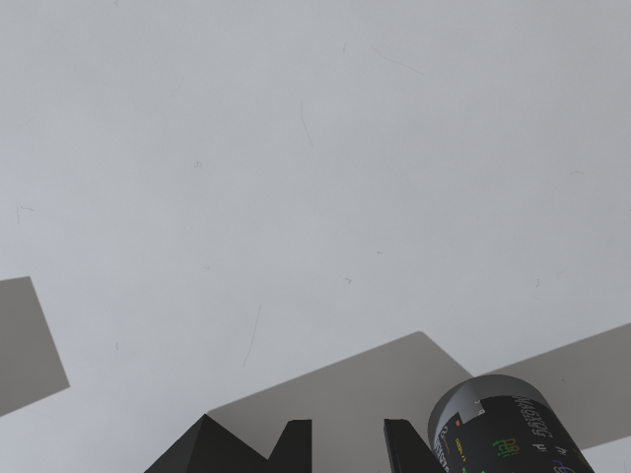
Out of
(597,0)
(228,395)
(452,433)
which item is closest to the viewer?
(597,0)

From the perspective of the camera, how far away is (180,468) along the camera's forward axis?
0.672 ft

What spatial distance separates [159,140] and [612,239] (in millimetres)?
180

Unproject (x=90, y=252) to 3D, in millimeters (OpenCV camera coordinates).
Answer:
(-91, 7, 208)

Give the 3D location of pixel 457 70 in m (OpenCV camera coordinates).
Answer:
(0.051, -0.059, 0.184)

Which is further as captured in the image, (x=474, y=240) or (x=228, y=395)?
(x=228, y=395)

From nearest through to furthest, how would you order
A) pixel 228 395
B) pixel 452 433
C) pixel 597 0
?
pixel 597 0 → pixel 452 433 → pixel 228 395

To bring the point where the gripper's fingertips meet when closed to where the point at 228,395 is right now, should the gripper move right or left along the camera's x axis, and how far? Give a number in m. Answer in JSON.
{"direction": "left", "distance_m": 0.049}

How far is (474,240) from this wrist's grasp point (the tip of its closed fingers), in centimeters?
8.8

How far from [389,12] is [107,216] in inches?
5.12

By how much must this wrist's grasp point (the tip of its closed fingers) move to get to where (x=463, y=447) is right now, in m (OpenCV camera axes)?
(0.046, 0.019, 0.029)

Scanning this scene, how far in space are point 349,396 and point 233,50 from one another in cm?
15.1

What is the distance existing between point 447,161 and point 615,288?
0.294 feet

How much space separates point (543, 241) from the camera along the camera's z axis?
0.205 m

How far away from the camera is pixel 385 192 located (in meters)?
0.199

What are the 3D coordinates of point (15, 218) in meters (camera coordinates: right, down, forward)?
(-0.118, -0.007, 0.203)

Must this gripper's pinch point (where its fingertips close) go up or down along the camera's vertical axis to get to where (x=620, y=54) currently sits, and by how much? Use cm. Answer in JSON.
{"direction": "up", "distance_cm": 12.5}

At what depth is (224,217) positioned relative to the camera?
7.97 inches

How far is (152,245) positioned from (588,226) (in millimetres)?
172

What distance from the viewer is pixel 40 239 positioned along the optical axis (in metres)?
0.206

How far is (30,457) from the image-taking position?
0.241 metres

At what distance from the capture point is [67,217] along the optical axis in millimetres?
203

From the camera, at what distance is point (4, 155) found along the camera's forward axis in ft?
0.641

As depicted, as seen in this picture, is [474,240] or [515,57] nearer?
[515,57]

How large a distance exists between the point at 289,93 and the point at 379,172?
4.5cm

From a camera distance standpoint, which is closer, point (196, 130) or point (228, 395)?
point (196, 130)

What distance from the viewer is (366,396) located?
0.228m
